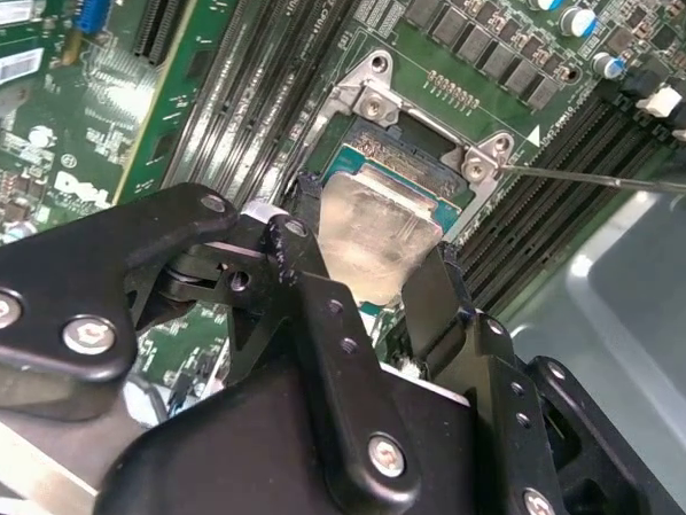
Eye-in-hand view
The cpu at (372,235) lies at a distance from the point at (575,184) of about 0.093 m.
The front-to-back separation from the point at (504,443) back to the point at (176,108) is 0.067 m.
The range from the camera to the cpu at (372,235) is 0.147 m.
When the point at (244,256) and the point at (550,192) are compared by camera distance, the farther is the point at (550,192).
